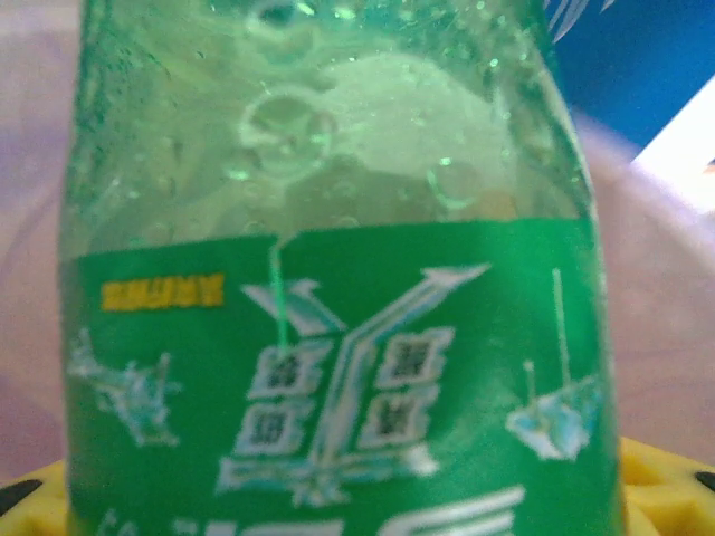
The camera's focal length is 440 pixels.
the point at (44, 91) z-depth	22.9 centimetres
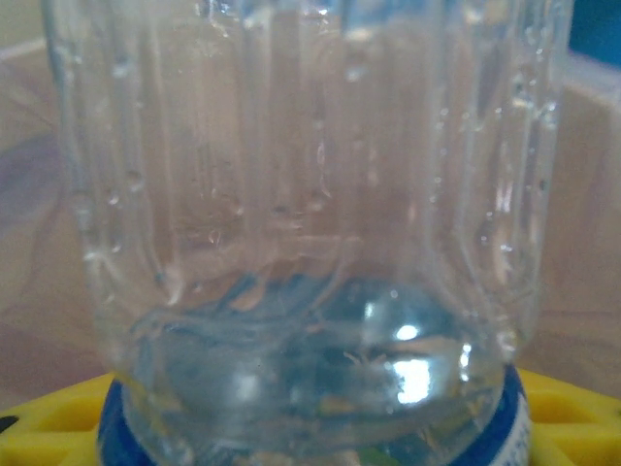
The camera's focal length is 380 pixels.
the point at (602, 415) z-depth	6.2 centimetres
